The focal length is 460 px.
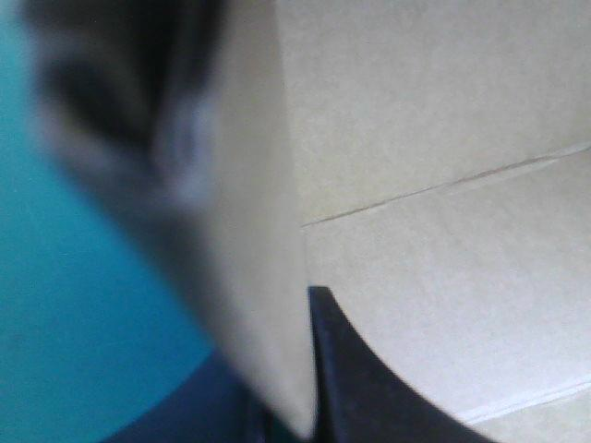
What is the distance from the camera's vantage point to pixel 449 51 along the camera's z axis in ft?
0.775

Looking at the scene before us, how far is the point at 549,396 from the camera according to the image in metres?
0.267

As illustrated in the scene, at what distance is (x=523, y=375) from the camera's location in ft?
0.865

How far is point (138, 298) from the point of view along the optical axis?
22.7cm

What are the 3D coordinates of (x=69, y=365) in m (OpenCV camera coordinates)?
(-0.108, 0.081, 0.224)

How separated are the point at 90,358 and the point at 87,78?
0.441 ft

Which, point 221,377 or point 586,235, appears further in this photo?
point 586,235

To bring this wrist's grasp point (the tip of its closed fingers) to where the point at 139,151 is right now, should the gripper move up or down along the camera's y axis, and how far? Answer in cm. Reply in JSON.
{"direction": "up", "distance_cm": 5.4}

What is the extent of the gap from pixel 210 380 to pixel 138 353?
17.3cm

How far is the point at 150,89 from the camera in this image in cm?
21.7

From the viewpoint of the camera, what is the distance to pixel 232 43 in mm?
219

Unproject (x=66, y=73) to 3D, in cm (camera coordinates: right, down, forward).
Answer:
(-10.3, -5.8, 21.2)

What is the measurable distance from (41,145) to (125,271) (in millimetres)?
71

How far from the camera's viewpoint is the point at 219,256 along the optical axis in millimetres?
227

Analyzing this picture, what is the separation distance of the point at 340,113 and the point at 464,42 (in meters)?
0.073

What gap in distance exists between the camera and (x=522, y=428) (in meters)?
0.266

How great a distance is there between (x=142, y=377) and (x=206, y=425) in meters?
0.189

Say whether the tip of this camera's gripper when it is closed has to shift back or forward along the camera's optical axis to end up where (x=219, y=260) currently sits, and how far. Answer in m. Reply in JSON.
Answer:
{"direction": "forward", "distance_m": 0.108}

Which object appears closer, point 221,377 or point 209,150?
point 221,377

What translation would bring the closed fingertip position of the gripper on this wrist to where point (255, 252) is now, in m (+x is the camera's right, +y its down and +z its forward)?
(-0.020, -0.004, 0.112)

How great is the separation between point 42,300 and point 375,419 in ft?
0.672

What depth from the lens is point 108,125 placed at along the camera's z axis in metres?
0.216

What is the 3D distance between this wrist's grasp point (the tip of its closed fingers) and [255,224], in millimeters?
115

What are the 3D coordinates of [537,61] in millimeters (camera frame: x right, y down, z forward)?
(129, -72, 242)

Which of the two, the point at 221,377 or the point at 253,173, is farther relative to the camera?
the point at 253,173
